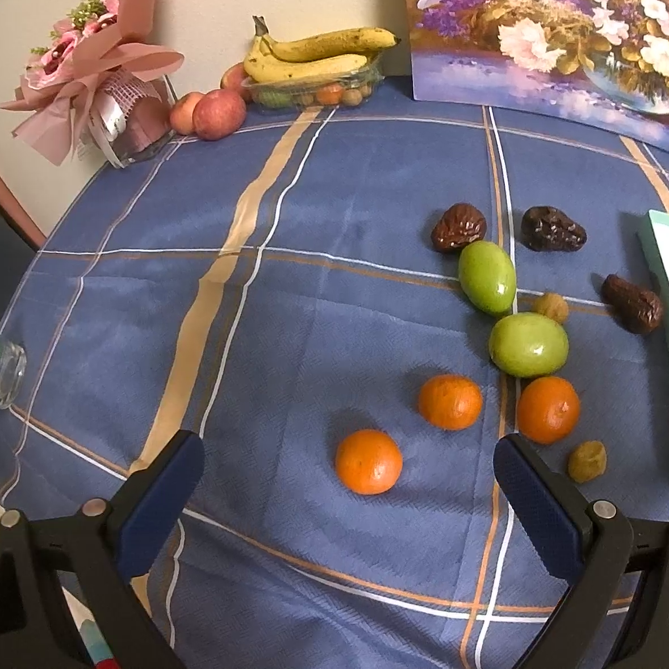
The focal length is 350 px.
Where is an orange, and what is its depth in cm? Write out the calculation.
Pixel: (369, 460)
Edges: (335, 461), (402, 461)
Span in the image = 402 − 335 = 67 px
True span ≈ 3.4 cm
Depth = focal length × true span / span in the image = 350 × 3.4 / 67 = 17.8 cm
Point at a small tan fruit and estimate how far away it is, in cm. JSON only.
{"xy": [553, 306], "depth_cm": 19.5}
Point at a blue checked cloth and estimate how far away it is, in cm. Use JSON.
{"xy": [338, 308], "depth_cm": 24.0}
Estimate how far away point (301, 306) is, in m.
0.245
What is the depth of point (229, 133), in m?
0.394
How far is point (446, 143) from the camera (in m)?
0.311
